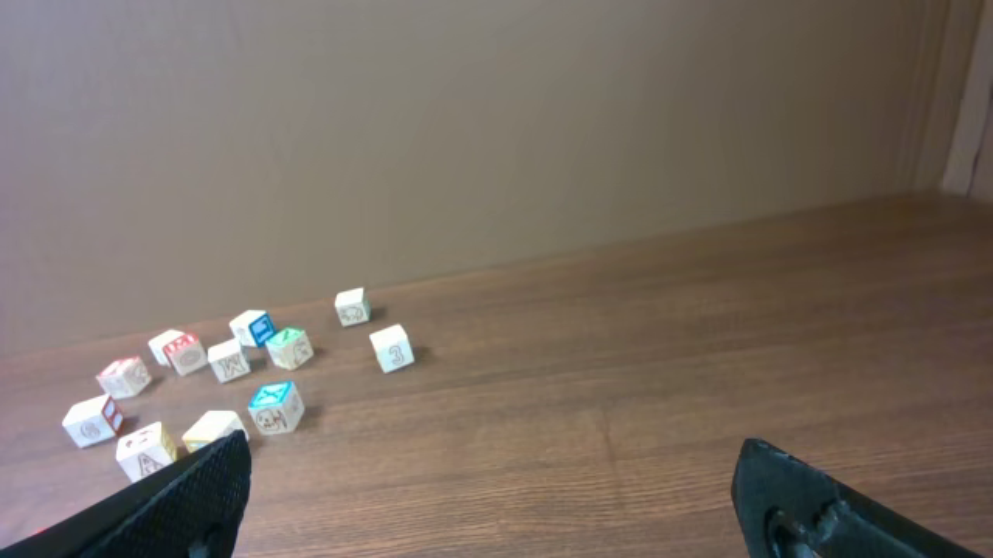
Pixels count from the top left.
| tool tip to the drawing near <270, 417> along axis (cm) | 25 |
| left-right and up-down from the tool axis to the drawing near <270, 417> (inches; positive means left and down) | [+7, +8] |
